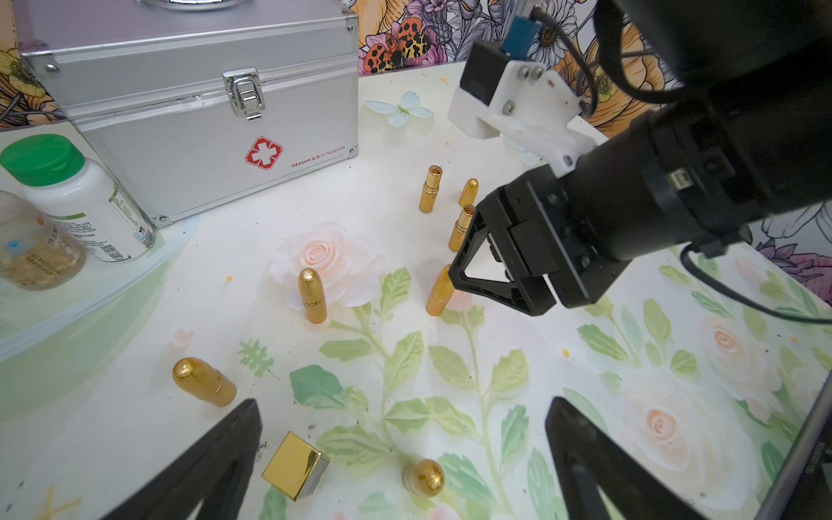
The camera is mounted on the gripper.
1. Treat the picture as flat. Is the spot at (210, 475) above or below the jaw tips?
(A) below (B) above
A
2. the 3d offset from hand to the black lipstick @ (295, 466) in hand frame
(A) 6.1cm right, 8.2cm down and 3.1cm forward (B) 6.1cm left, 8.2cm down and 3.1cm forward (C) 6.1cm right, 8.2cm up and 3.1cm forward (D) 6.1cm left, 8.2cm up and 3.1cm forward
B
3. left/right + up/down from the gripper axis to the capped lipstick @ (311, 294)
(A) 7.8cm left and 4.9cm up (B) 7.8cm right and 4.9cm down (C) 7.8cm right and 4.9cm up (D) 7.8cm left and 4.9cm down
D
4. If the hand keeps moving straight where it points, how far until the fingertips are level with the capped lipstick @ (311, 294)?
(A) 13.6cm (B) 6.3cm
A
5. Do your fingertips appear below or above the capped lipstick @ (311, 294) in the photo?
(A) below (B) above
A
